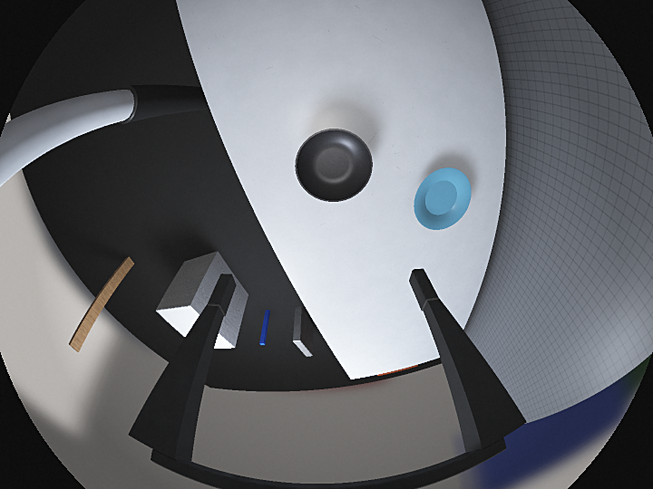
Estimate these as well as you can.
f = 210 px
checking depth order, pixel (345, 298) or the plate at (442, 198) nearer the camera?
the plate at (442, 198)

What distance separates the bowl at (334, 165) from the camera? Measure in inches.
15.4 inches

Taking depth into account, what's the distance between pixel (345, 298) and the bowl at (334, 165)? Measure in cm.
39.2 centimetres

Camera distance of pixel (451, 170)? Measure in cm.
38.3 centimetres

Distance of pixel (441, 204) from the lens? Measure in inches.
17.5 inches

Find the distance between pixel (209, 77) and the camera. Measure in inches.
10.6 inches

